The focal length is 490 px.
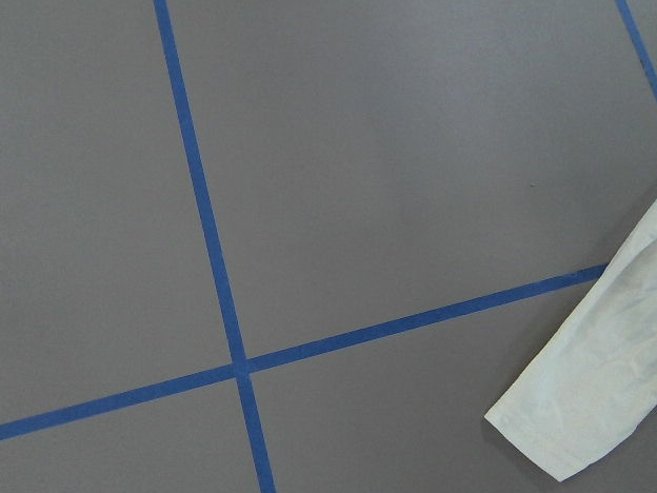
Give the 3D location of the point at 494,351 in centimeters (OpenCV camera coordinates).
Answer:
(12.4, 7.8, 36.6)

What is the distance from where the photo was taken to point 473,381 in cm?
36.0

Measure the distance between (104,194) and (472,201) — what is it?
28.0cm

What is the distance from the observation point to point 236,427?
338 millimetres

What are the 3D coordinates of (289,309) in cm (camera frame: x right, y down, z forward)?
(-2.9, 4.6, 35.7)

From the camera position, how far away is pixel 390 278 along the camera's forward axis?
369 mm

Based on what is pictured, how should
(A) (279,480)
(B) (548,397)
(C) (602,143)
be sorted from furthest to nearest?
(C) (602,143) > (B) (548,397) > (A) (279,480)

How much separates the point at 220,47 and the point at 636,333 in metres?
0.394

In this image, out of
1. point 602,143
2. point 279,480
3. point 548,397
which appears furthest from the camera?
point 602,143

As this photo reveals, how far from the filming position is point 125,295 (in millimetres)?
348

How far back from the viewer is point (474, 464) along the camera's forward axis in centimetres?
34.8

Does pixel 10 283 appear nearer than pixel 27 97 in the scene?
Yes

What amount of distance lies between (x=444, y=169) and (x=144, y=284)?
9.65 inches

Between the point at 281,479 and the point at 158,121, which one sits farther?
the point at 158,121

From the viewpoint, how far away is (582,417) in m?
0.354

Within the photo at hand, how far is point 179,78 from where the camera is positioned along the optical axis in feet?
1.264

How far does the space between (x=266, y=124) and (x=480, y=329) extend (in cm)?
22.7

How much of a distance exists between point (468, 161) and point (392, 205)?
0.074 m

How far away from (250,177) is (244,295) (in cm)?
9.0

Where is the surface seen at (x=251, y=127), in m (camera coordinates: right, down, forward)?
(-0.060, -0.092, 0.383)

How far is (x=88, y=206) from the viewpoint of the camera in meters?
0.358

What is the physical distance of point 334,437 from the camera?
34.2 centimetres
